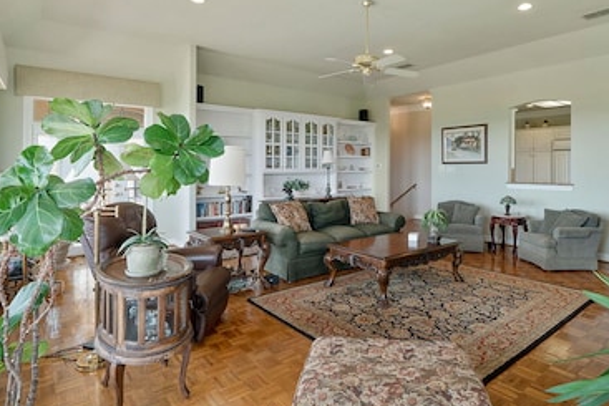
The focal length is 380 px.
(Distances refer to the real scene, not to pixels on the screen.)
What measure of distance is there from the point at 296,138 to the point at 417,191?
129 inches

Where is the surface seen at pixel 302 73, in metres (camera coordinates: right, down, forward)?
(0.03, -2.13, 5.98)

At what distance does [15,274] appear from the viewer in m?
4.24

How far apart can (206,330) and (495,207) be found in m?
4.68

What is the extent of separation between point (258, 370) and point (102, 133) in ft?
5.50

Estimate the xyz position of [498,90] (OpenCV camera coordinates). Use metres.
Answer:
(3.03, -1.76, 5.36)

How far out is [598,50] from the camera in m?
4.17

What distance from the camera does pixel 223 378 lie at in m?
2.30

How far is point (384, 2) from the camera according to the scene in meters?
3.39

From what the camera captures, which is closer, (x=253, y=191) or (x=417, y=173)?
(x=253, y=191)

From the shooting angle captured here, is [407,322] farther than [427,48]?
No

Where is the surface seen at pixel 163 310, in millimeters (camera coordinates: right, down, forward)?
(-637, 491, 1907)

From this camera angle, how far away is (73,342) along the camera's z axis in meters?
2.84

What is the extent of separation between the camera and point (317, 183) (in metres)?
6.72

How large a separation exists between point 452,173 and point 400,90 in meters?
1.76

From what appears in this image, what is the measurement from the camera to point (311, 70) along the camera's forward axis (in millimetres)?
5872

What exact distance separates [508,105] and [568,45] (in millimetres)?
1175

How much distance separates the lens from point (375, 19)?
12.5 ft

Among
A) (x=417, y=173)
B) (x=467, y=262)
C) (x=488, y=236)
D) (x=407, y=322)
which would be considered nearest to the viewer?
(x=407, y=322)

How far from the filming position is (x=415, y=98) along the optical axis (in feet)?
23.2

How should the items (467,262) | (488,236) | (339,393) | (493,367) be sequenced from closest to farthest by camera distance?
1. (339,393)
2. (493,367)
3. (467,262)
4. (488,236)

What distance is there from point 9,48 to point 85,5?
3.95ft

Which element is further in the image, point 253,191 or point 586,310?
point 253,191
